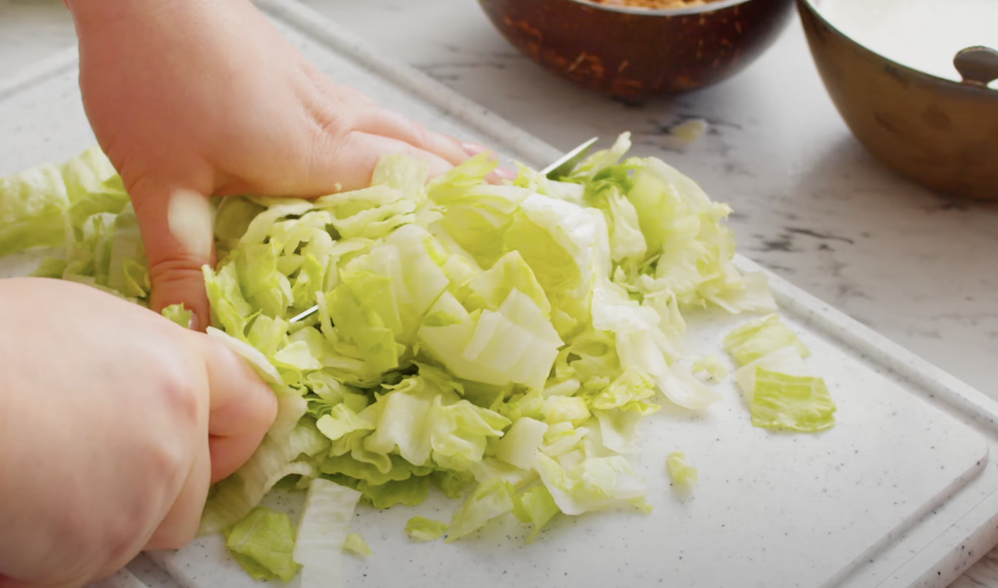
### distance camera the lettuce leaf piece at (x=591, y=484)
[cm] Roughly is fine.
From the viewpoint of this photo, the lettuce leaf piece at (x=591, y=484) is 54 cm away.

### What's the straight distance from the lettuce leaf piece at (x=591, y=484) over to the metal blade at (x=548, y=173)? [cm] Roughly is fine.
The direct distance between the lettuce leaf piece at (x=591, y=484) and the metal blade at (x=548, y=173) works out to 16 cm.

